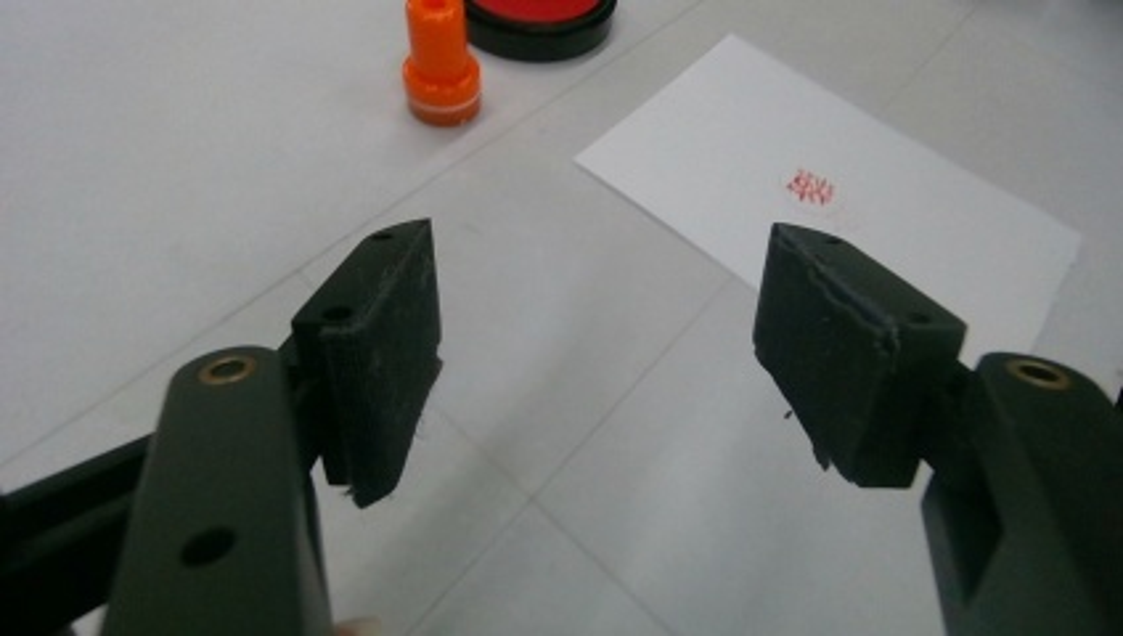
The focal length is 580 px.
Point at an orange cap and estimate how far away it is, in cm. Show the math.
Location: (443, 67)
Endpoints: (403, 63), (478, 63)
Size in the image = 478 - 403 = 75 px
Actual size ~ 2.4 cm
Distance = focal length * actual size / size in the image = 580 * 2.4 / 75 = 18.6 cm
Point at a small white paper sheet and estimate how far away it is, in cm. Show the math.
Location: (745, 152)
Endpoints: (645, 104), (1038, 329)
Size in the image = sqrt((1038 - 645)**2 + (329 - 104)**2) = 453 px
Actual size ~ 15.0 cm
Distance = focal length * actual size / size in the image = 580 * 15.0 / 453 = 19.2 cm
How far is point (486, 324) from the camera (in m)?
0.159
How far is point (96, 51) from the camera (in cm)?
19.5
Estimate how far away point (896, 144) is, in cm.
21.8
